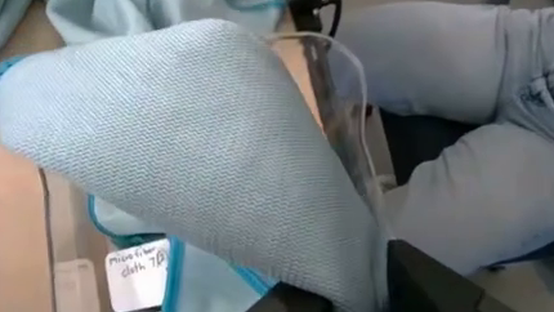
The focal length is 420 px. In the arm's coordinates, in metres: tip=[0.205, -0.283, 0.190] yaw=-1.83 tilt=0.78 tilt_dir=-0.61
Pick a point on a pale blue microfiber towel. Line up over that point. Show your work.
Pale blue microfiber towel: pixel (162, 115)
Going straight down, the gripper lands at: (364, 257)
Error right in the picture ≈ -0.051 m
Error up in the picture ≈ 0.017 m
Picture right, in the arm's axes = (cos(yaw), sin(yaw)) = (cos(-1.83), sin(-1.83)) = (-0.256, -0.967)
Picture up, in the arm's axes = (-sin(yaw), cos(yaw)) = (0.967, -0.256)
Move = error right × picture right + error up × picture up = -0.051 × (-0.256, -0.967) + 0.017 × (0.967, -0.256) = (0.029, 0.045) m
Goal = tip + move = (0.205, -0.283) + (0.029, 0.045) = (0.234, -0.238) m
Distance to move = √(0.029² + 0.045²) = 0.054 m
Lined up before the move (within 0.02 m)? 0.054 ≥ 0.02, so no
